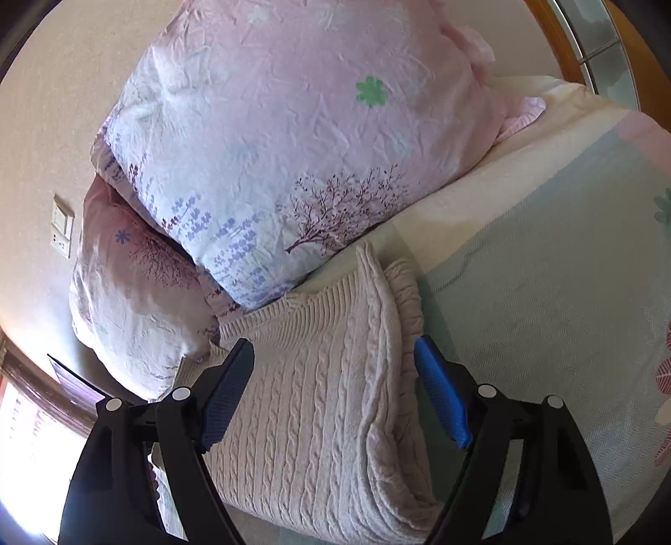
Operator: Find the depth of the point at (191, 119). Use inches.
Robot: 7.2 in
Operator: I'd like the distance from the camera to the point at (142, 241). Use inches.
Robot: 12.5 in
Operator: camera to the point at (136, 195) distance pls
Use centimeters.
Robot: 27.4 cm
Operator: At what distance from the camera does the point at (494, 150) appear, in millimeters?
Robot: 187 mm
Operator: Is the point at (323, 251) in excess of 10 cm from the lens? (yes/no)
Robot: yes
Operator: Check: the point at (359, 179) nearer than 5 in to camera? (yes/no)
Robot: no
